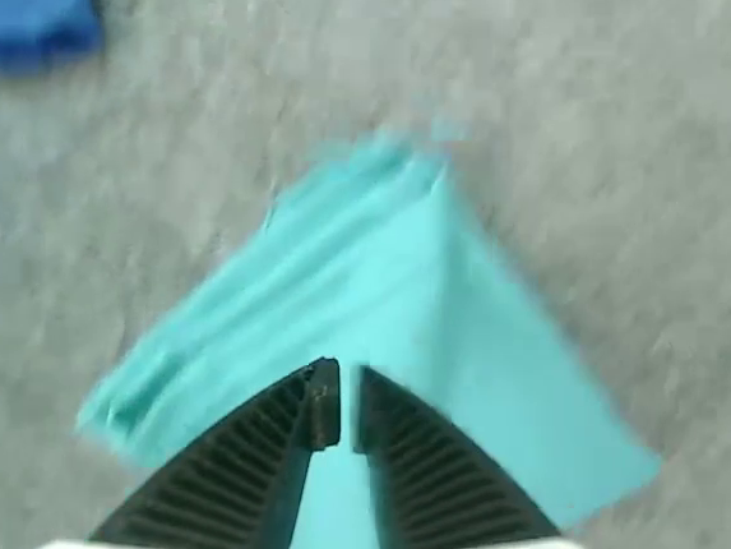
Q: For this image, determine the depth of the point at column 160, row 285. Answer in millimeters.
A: About 206 mm from the camera.
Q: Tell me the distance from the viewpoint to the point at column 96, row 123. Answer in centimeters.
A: Somewhere near 19.2 cm.
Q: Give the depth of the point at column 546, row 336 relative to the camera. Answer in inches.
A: Around 8.5 in.
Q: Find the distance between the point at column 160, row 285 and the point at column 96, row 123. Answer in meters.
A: About 0.057 m, straight-line.
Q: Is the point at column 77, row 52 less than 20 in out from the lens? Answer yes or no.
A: Yes
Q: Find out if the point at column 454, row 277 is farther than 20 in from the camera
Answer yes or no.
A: No
